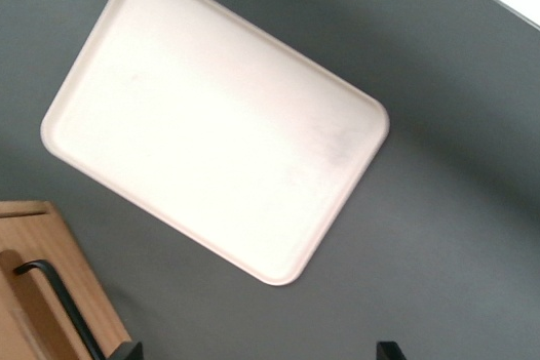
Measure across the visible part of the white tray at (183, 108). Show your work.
Physical size ≈ 38.7 cm
Opposite edges: (83, 47), (342, 204)
Size in the image = √((342 − 83)² + (204 − 47)²) = 303 px
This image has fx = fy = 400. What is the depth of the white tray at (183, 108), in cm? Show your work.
Distance = focal length × physical size / size in the image = 400 × 38.7 / 303 = 51.1 cm
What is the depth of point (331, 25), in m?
0.492
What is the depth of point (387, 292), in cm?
51.4
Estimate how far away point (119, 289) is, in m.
0.522
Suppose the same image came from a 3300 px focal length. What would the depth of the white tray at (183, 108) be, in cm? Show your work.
Distance = focal length × physical size / size in the image = 3300 × 38.7 / 303 = 421.5 cm
